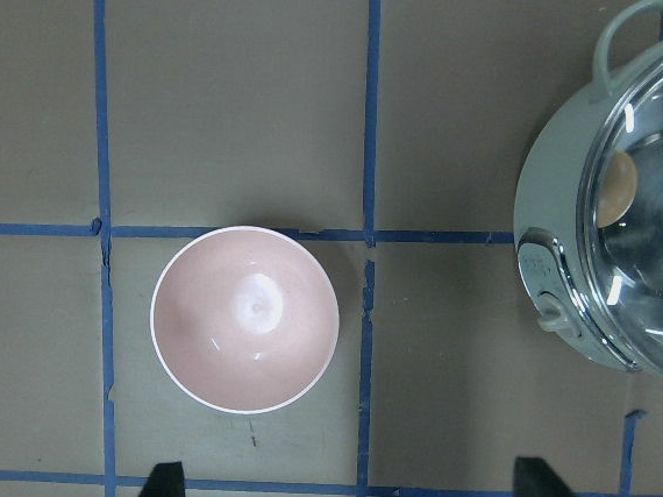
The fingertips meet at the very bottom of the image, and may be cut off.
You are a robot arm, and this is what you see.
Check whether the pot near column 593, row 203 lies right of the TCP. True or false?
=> True
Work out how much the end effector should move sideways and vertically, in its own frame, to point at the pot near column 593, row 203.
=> Right 6.9in; up 3.4in
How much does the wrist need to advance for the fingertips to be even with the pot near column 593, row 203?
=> 7.7in
